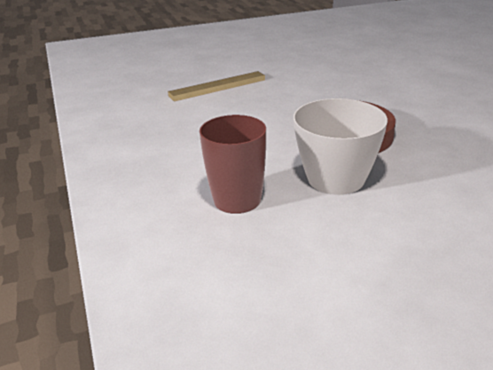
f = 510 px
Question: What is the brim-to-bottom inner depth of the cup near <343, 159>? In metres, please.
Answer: 0.068

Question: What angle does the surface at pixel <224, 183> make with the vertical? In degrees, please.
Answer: 6

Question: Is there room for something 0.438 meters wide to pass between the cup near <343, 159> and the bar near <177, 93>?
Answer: No.

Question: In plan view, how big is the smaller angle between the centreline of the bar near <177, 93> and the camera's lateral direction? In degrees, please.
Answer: 29

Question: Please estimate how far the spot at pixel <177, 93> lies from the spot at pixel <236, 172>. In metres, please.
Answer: 0.306

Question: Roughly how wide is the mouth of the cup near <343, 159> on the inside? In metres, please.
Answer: 0.089

